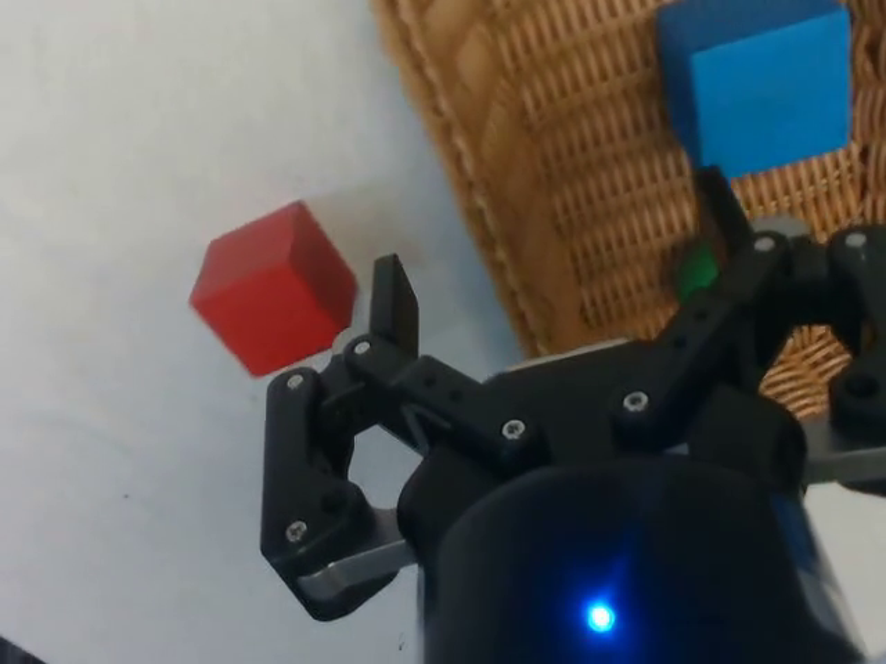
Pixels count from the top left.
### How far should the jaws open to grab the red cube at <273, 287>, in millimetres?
Close to 66 millimetres.

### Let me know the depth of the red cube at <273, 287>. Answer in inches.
Looks like 13.4 inches.

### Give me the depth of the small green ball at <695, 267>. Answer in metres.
That's 0.353 metres.

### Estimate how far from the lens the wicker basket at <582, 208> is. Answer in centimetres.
The depth is 36.2 centimetres.

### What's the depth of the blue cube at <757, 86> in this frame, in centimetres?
It's 27.3 centimetres away.

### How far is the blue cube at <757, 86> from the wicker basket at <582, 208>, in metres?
Roughly 0.102 metres.

